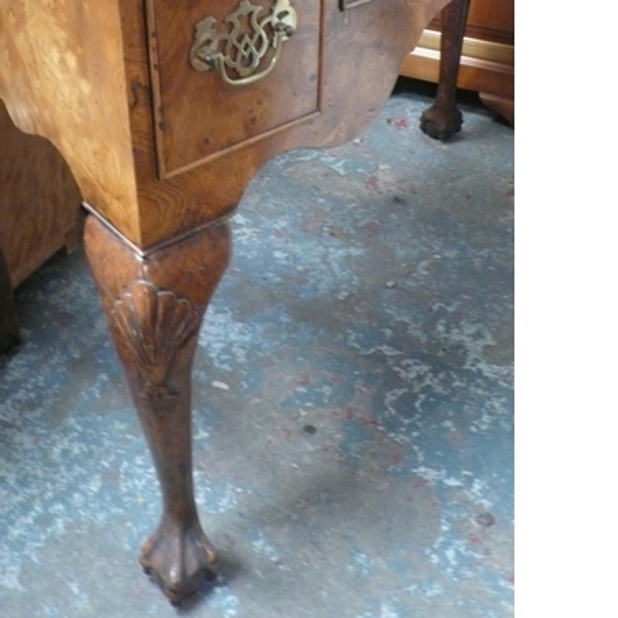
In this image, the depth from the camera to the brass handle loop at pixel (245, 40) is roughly 1211 mm.
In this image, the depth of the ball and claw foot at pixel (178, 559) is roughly 1457 mm.
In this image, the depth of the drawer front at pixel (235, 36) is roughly 1204 mm.
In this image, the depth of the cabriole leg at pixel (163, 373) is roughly 1312 mm.
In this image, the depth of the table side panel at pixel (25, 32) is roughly 1262 mm.
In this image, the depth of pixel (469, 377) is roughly 1790 mm.
